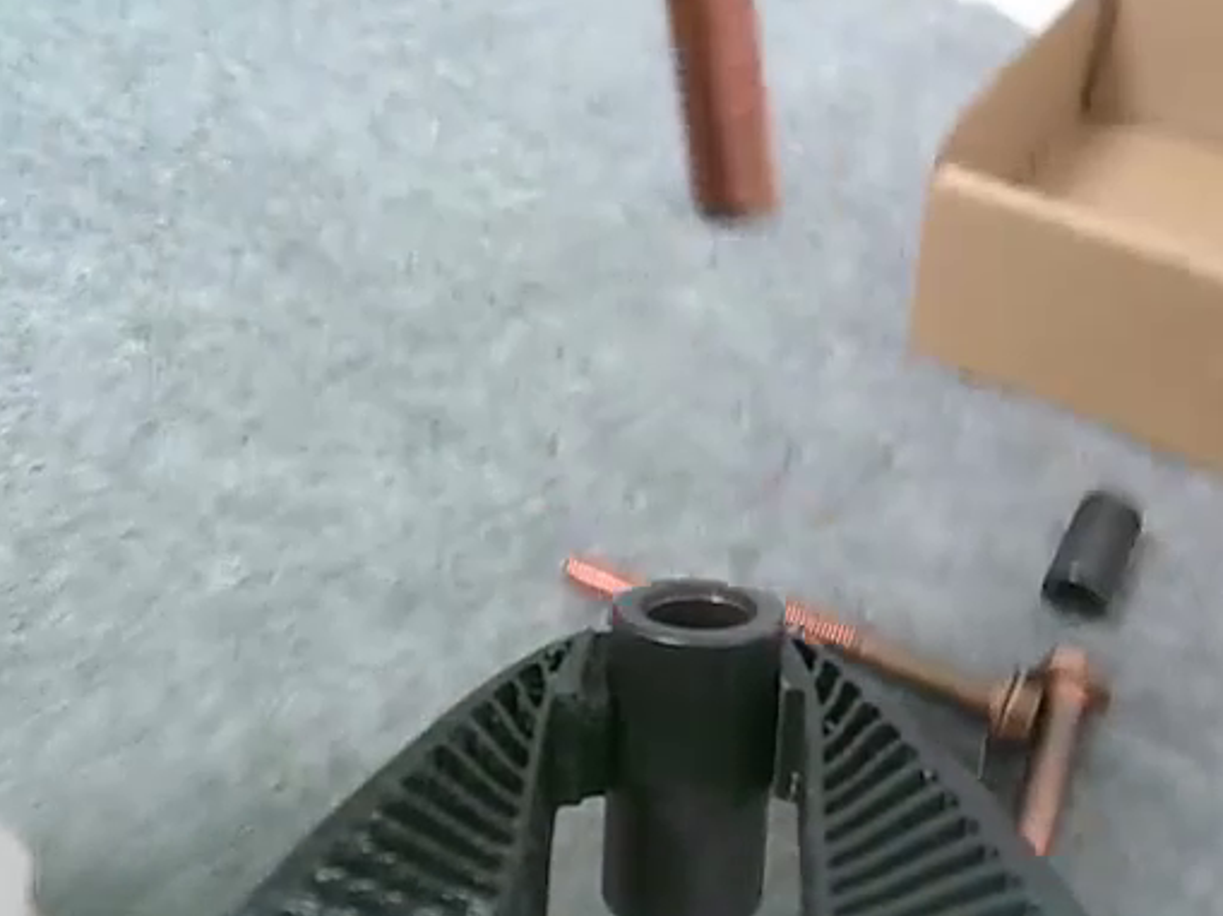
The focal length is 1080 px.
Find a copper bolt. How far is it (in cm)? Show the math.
Position in the image: (1072, 686)
Opposite edges: (1051, 843), (1077, 650)
Span in pixels = sqrt((1077 - 1051)^2 + (843 - 650)^2) = 195 px
True span ≈ 4.7 cm
Depth = focal length * true span / span in pixels = 1080 * 4.7 / 195 = 26.0 cm
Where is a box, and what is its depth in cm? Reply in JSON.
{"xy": [1168, 260], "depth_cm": 29.0}
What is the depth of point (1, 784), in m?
0.249
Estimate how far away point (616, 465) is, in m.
0.325
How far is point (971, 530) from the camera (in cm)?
31.4
